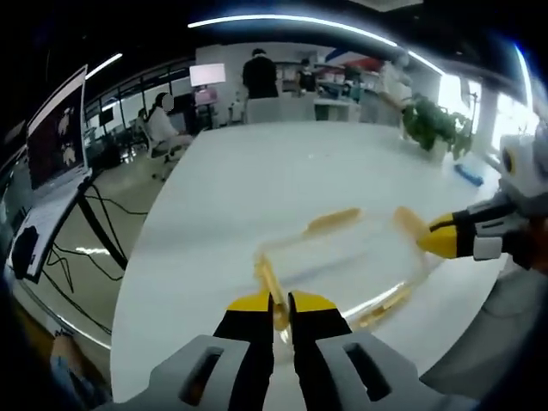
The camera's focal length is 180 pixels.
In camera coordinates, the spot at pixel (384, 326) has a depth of 0.157 m.
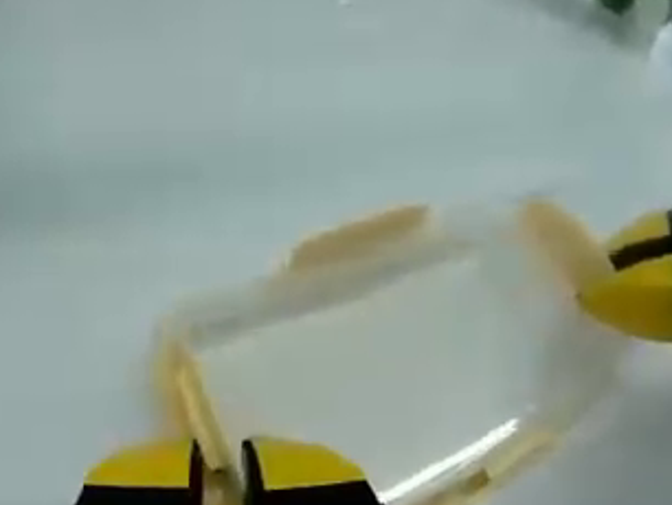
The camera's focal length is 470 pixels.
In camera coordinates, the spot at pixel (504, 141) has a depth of 0.320 m.
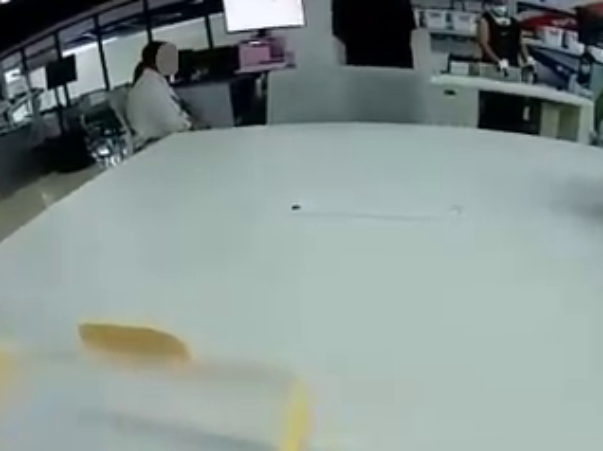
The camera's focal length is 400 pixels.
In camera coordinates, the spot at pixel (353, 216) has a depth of 0.493 m.
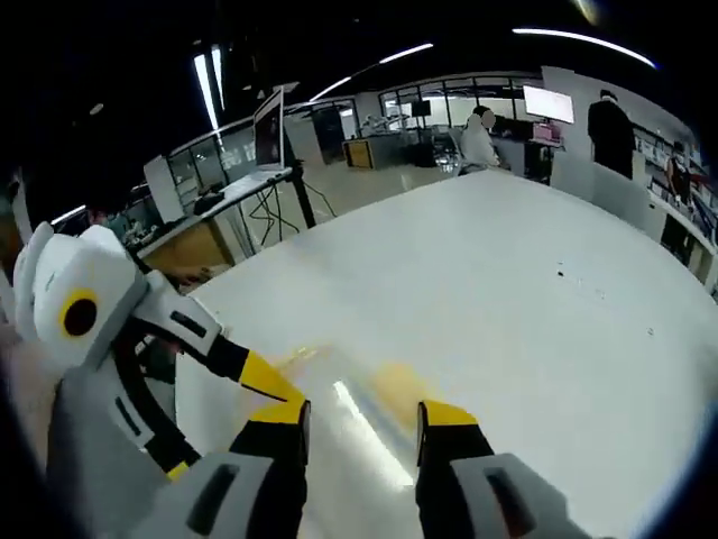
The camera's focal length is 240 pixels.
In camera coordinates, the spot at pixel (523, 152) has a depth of 2.465 m.
